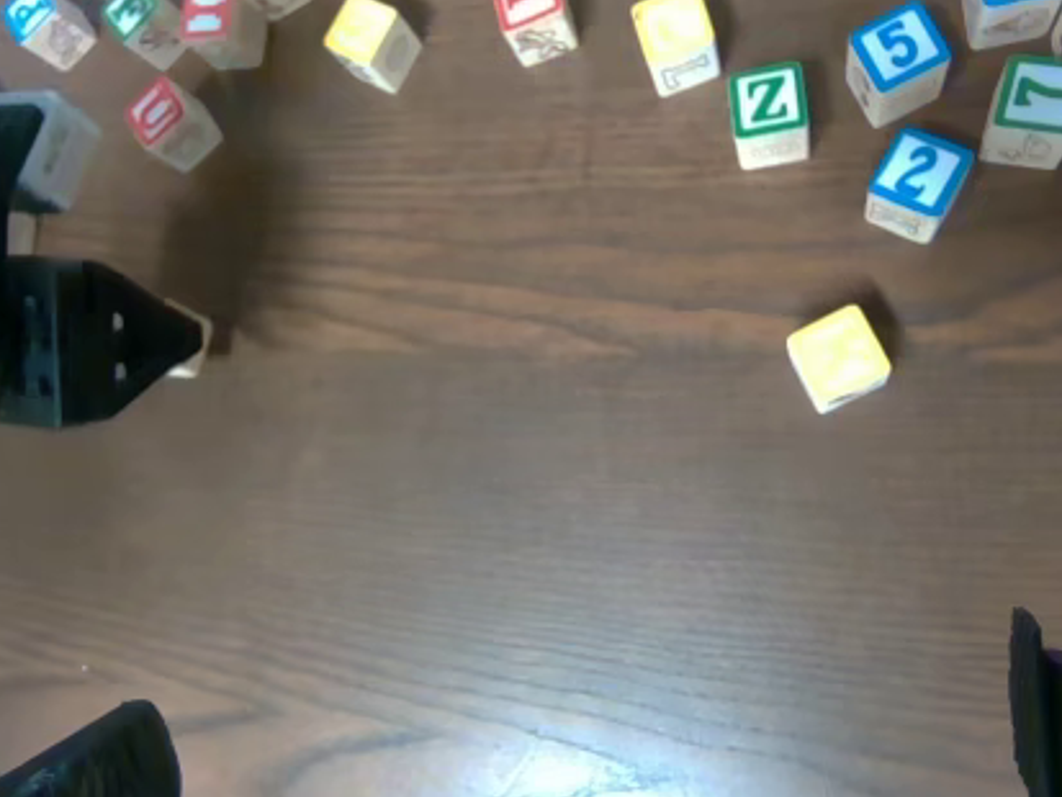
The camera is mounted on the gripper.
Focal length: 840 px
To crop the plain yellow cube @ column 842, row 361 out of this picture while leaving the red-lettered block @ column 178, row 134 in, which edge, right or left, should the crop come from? Right.
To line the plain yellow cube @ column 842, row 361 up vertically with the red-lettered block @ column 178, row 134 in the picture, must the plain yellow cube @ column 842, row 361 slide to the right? No.
